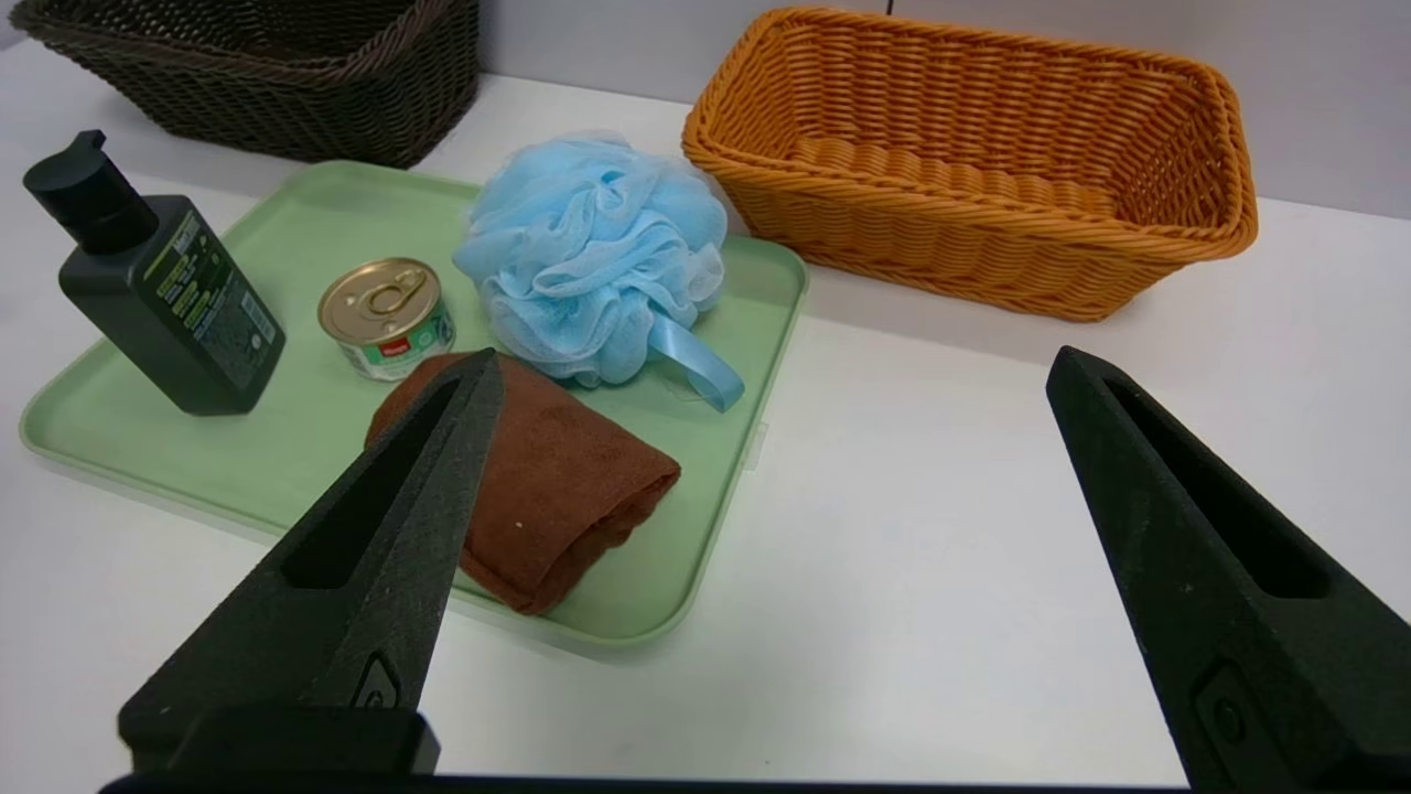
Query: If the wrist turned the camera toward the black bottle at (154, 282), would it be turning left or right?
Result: left
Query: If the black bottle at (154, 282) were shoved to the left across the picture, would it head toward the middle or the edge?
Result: the edge
